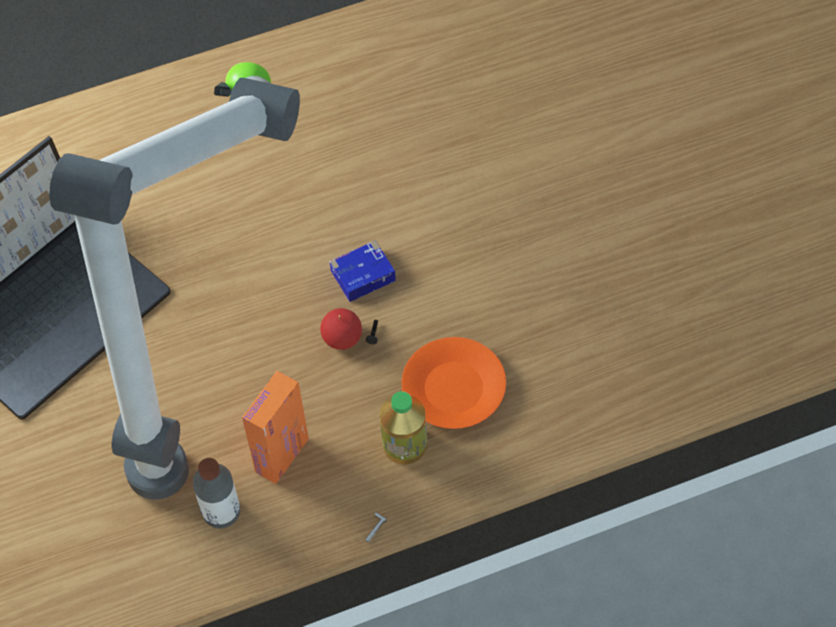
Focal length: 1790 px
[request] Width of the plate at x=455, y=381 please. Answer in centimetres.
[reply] To fit around the plate at x=455, y=381, the fingers should spread 14 cm.
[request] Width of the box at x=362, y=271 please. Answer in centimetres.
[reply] To fit around the box at x=362, y=271, the fingers should spread 9 cm.
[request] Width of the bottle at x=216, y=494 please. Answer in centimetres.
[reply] To fit around the bottle at x=216, y=494, the fingers should spread 5 cm.
